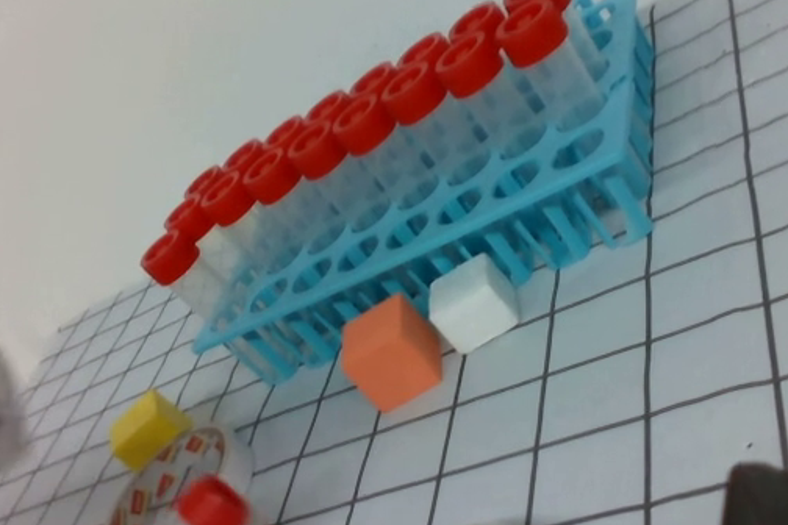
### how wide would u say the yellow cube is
0.040 m

